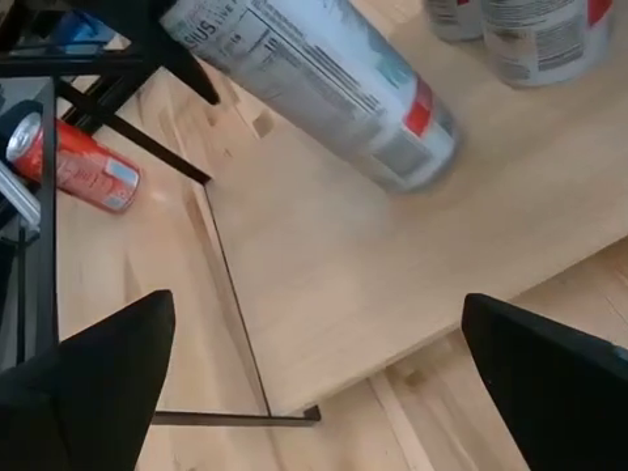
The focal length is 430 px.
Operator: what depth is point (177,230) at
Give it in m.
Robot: 0.418 meters
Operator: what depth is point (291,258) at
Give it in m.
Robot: 0.278 meters
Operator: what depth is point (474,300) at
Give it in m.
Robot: 0.105 meters
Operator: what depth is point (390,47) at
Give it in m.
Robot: 0.203 meters
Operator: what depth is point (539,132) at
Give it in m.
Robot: 0.227 meters
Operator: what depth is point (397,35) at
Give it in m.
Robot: 0.302 meters
